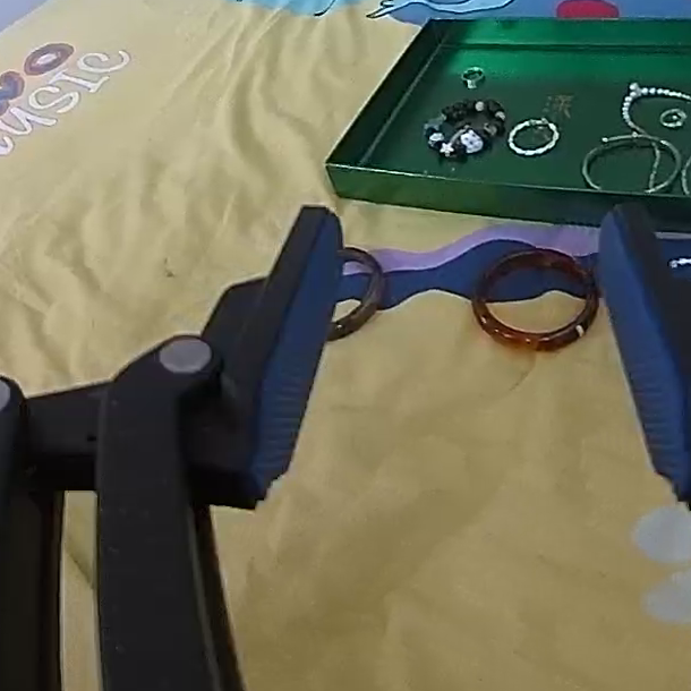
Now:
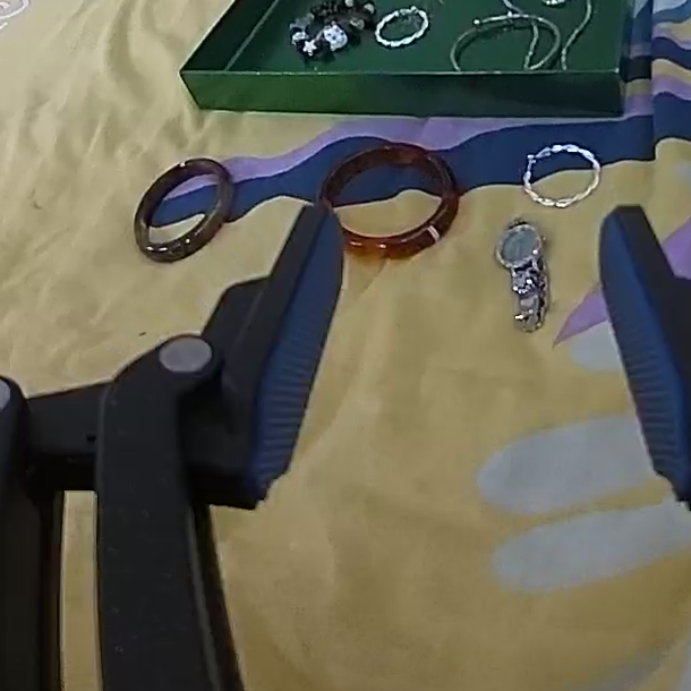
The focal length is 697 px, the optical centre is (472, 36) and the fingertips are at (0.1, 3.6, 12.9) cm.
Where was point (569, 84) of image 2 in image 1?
out of view
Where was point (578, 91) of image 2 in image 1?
out of view
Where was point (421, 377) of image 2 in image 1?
[579, 455]
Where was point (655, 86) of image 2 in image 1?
out of view
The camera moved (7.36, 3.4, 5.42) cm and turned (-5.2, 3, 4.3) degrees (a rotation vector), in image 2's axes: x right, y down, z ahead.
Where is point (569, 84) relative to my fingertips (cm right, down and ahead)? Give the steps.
In image 1: out of view, so can't triangulate
Depth ≈ 37.5 cm
Right of the camera = (x - centre x) × depth / focal length = (569 - 472) × 37.5 / 697 = 5.2 cm
Down from the camera = (y - centre y) × depth / focal length = (84 - 36) × 37.5 / 697 = 2.6 cm
Offset = (right, down, depth) - fingertips = (5.2, 2.6, 37.5) - (0.1, 3.6, 12.9) = (5.1, -1.0, 24.6) cm
If I closed now, would that point be between the fingertips? no
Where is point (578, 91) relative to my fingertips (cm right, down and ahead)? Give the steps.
In image 1: out of view, so can't triangulate
Depth ≈ 37.5 cm
Right of the camera = (x - centre x) × depth / focal length = (578 - 472) × 37.5 / 697 = 5.7 cm
Down from the camera = (y - centre y) × depth / focal length = (91 - 36) × 37.5 / 697 = 3.0 cm
Offset = (right, down, depth) - fingertips = (5.7, 3.0, 37.5) - (0.1, 3.6, 12.9) = (5.6, -0.6, 24.6) cm
If I closed now, would that point be between the fingertips? no
